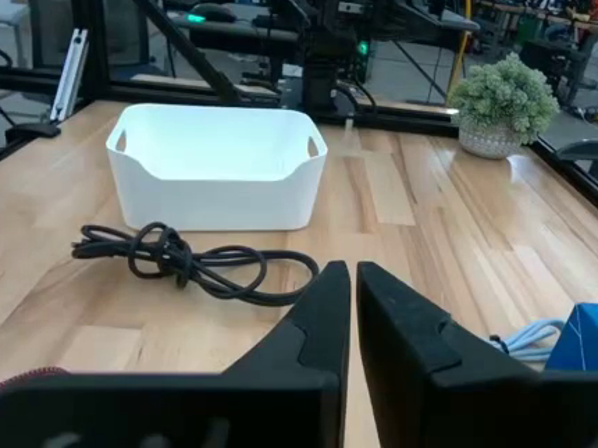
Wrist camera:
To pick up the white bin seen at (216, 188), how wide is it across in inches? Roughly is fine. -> 7 inches
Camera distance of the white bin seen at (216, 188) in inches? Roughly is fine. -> 16 inches
